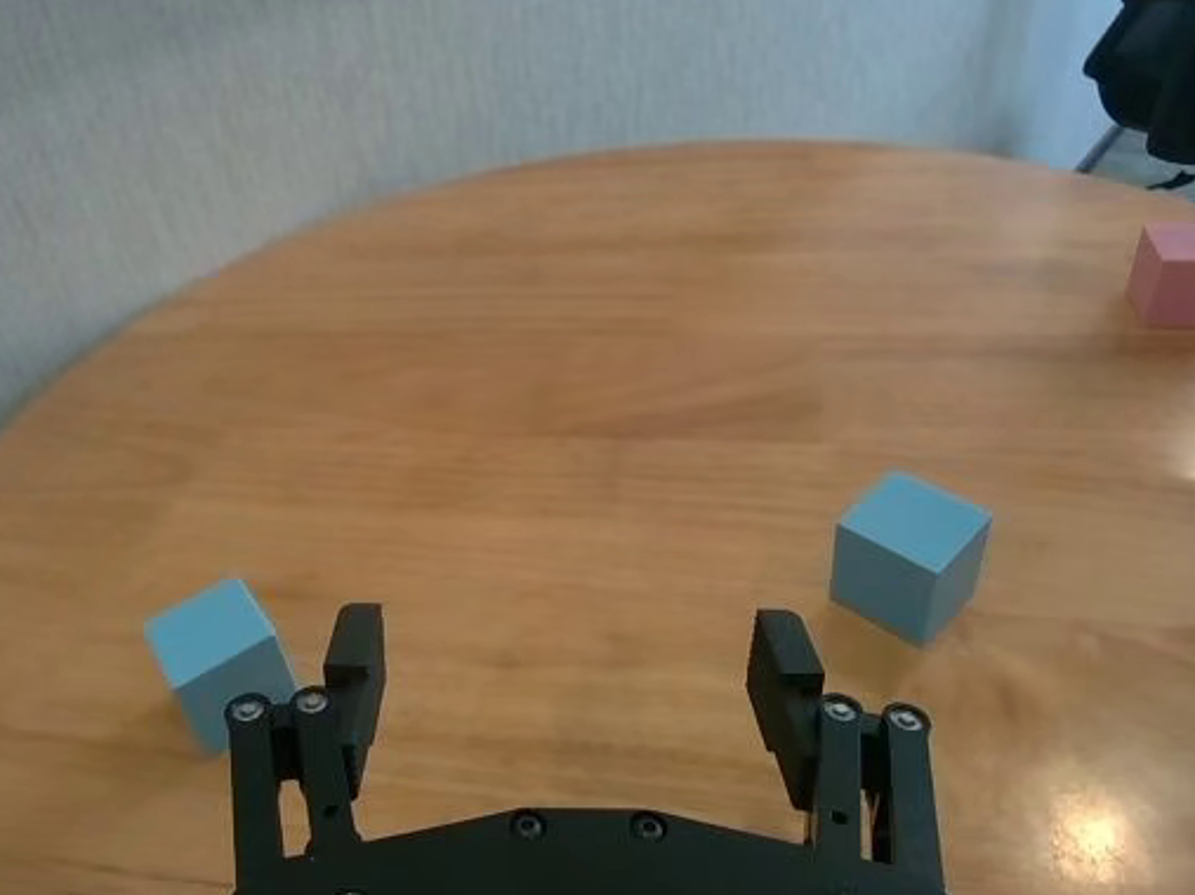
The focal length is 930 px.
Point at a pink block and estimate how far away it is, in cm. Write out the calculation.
Position in the image: (1191, 272)
Edge pixels: (1191, 222), (1191, 330)
Size in the image = 330 - 222 = 108 px
True size ≈ 4.3 cm
Distance = focal length · true size / size in the image = 930 · 4.3 / 108 = 37.0 cm
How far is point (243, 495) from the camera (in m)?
0.353
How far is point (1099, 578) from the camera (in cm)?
26.5
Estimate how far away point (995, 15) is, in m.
1.387
